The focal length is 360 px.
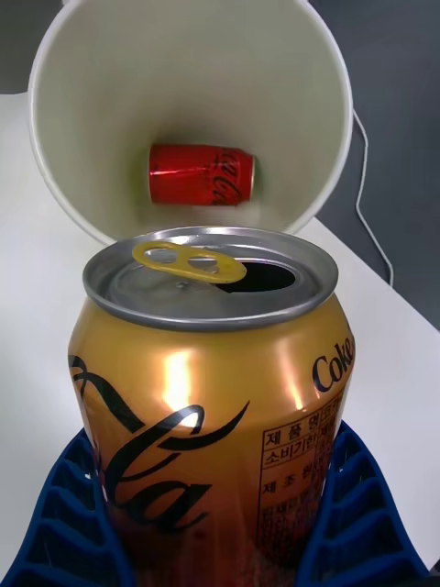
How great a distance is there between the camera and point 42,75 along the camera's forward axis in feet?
0.747

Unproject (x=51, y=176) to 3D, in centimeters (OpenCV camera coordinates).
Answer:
(-10.3, -7.5, 22.3)

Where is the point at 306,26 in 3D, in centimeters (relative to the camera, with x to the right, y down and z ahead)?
(6.1, -18.1, 23.8)

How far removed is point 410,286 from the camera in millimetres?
526

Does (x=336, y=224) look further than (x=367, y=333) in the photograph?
Yes

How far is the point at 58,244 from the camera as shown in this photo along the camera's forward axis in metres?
0.449

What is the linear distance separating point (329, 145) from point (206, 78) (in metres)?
0.156

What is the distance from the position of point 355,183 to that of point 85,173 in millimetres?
406

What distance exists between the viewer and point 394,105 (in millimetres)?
574

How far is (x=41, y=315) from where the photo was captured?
44.0cm

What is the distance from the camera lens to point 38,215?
1.481 feet

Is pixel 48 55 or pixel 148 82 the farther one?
pixel 148 82

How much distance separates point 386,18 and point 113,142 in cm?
55.4

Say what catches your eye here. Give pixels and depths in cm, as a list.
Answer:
- small red can (202, 174): 39.5 cm

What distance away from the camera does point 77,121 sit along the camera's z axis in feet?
0.919

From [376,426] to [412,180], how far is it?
1.243 ft

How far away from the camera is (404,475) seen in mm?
439

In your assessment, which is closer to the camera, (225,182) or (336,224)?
(225,182)
